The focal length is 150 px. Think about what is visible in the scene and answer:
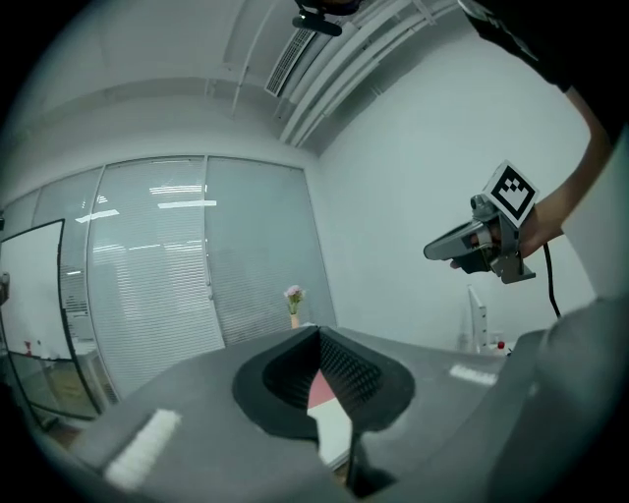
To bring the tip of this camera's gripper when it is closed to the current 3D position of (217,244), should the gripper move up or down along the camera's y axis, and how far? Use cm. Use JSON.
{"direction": "up", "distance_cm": 11.1}

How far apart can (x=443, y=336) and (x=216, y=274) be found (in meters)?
1.756

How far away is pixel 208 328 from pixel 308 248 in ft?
3.665

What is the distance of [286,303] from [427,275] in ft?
3.769

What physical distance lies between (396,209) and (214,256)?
148.4 cm

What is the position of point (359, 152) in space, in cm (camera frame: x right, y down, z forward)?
(44.0, -100.2, 131.0)

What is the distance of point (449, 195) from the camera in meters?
0.747

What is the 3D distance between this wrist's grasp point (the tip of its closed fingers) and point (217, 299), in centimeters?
118.0

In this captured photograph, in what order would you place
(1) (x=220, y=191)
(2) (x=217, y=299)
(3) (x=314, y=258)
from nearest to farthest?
(2) (x=217, y=299)
(1) (x=220, y=191)
(3) (x=314, y=258)

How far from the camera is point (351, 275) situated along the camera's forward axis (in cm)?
154.0

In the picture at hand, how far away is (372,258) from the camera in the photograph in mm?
1306

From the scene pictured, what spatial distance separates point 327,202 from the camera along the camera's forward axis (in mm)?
1751

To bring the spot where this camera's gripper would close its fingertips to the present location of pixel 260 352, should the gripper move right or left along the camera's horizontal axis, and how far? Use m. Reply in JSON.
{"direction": "left", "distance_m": 0.036}

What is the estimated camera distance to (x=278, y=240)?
134.5 centimetres

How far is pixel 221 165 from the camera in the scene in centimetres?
116.4

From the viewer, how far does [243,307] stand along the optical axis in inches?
41.69

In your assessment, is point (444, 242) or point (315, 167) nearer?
point (444, 242)

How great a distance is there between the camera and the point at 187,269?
0.890 metres

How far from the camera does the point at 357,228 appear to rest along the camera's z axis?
4.704 ft

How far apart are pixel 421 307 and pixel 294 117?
7.129ft

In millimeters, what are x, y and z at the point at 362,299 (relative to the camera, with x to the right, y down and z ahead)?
(471, 486, 1431)

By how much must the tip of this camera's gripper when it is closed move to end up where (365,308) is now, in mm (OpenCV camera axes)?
(491, 530, 1293)

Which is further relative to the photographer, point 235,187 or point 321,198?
point 321,198

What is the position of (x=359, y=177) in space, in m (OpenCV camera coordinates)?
(0.431, -0.737, 1.352)

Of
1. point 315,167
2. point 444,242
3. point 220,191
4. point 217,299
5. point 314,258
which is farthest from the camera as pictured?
point 315,167

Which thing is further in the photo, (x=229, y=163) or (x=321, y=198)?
(x=321, y=198)

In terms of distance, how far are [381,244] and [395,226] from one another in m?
0.194
